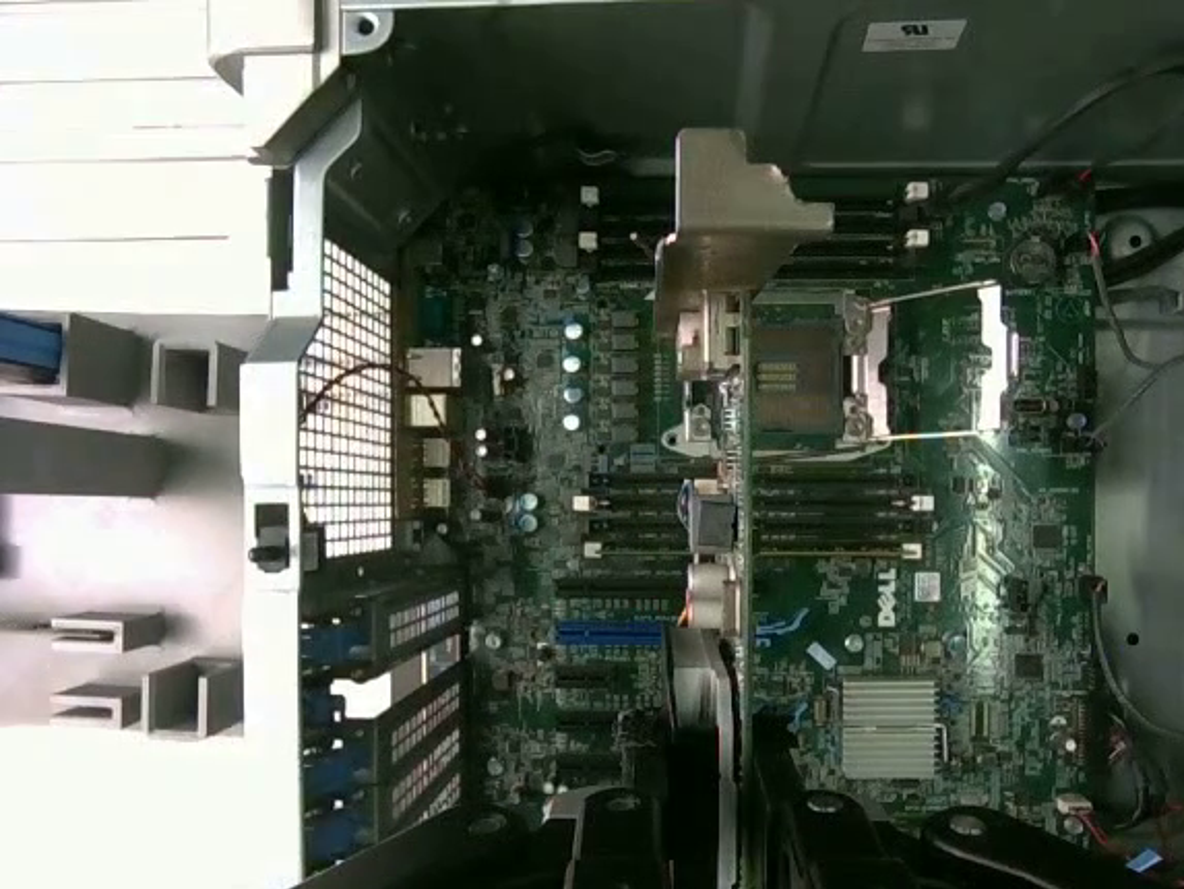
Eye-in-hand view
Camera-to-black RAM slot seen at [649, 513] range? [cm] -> 37.2
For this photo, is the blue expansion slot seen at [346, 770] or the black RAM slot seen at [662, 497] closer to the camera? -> blue expansion slot
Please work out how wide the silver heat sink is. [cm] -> 4.1
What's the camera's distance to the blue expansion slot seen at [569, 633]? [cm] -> 37.0
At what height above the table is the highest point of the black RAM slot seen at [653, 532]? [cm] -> 2.2
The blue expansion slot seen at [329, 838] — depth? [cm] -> 25.7
